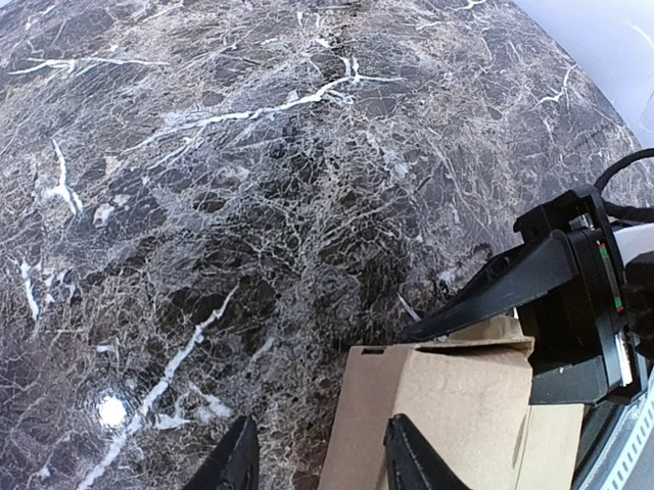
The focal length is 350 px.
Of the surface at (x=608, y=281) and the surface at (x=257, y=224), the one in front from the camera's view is the surface at (x=608, y=281).
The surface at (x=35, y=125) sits 19.9 centimetres from the camera.
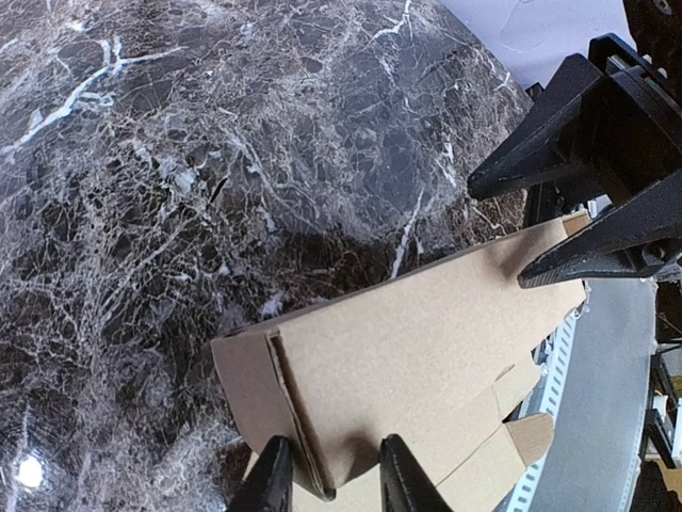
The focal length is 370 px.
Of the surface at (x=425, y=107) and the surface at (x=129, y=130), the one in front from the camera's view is the surface at (x=129, y=130).
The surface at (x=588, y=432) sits 32.0 centimetres from the camera.
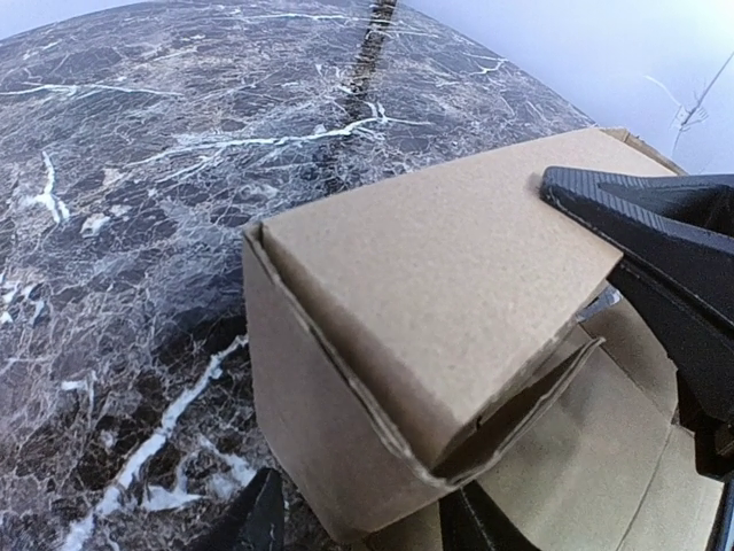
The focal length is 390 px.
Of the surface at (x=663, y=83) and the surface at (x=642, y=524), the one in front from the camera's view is the surface at (x=642, y=524).
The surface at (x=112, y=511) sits 9.7 centimetres from the camera.
